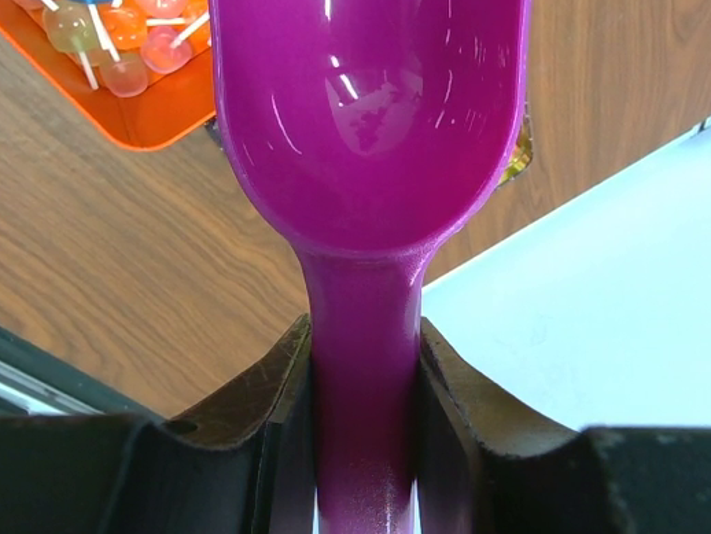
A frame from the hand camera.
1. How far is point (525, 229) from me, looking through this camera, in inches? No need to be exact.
22 in.
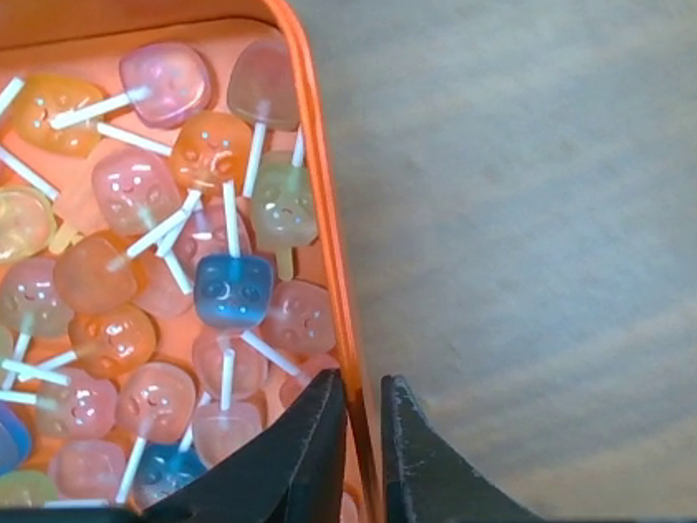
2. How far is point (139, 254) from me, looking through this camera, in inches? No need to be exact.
7 in.
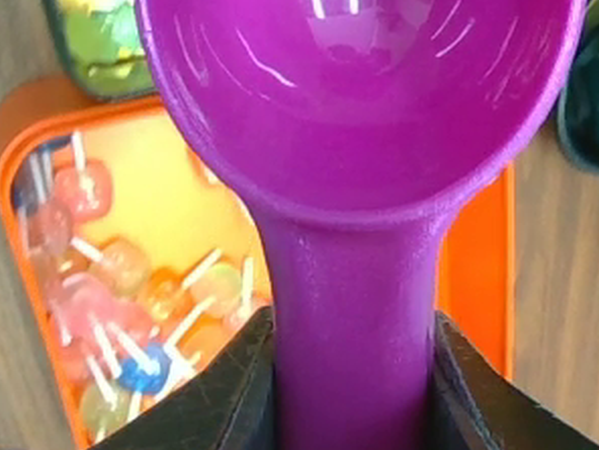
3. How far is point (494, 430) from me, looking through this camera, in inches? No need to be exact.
3 in.
